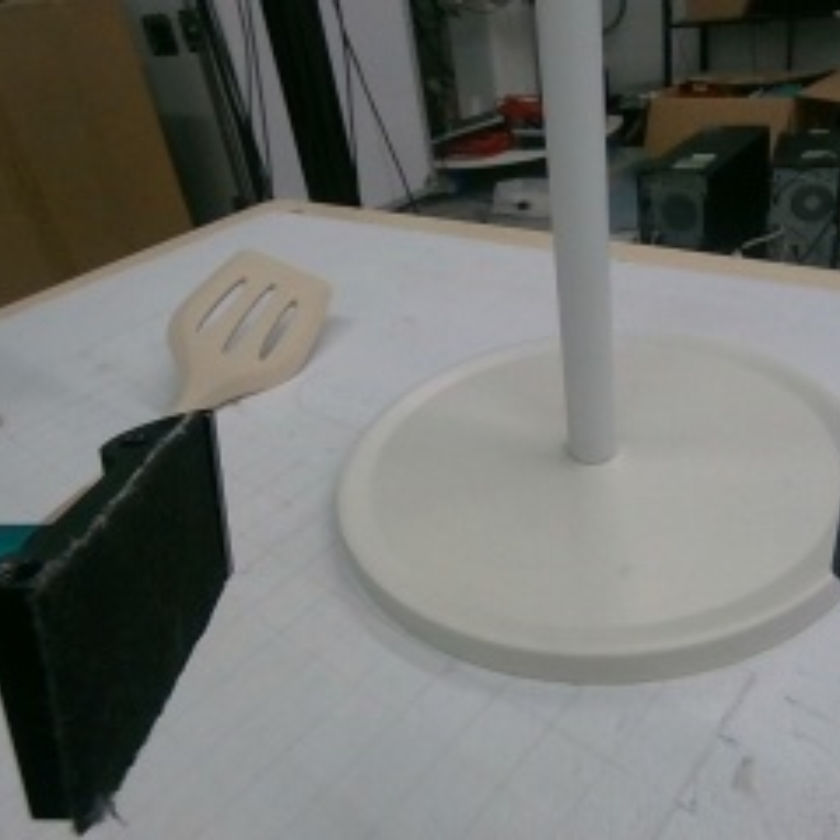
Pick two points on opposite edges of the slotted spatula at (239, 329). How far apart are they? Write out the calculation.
True size ≈ 8.6 cm
Edges: (169, 336), (322, 321)
Size in pixels = √((322 - 169)² + (336 - 321)²) = 154 px
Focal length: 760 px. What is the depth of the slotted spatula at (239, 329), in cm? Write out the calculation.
Depth = focal length · true size / size in pixels = 760 · 8.6 / 154 = 42.4 cm
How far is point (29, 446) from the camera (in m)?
0.409
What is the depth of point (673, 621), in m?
0.226
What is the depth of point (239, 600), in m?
0.281
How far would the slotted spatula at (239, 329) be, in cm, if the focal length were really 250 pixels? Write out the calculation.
Depth = focal length · true size / size in pixels = 250 · 8.6 / 154 = 14.0 cm
